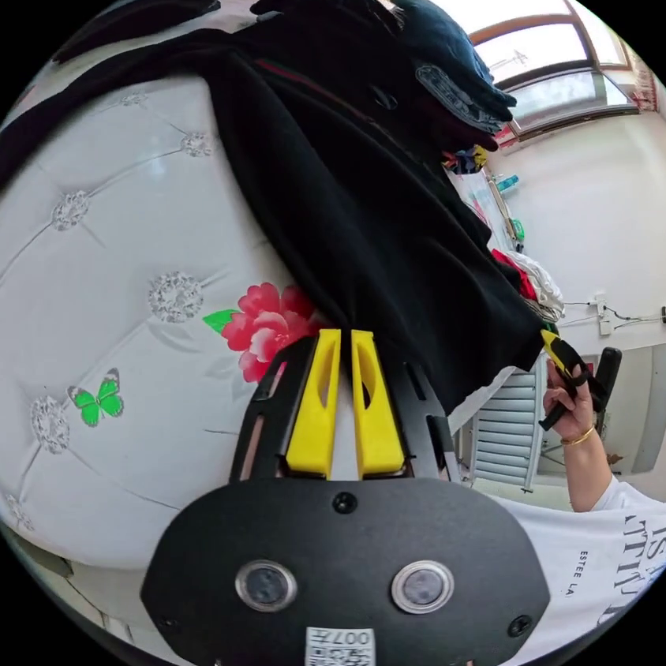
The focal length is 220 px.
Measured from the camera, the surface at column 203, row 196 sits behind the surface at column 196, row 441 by 0.8 inches.
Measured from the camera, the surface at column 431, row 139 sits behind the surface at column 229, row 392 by 10.9 inches.
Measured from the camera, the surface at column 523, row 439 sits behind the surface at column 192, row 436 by 49.1 inches.
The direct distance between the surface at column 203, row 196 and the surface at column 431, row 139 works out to 23.7 inches.
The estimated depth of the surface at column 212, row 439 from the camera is 4.7 inches.
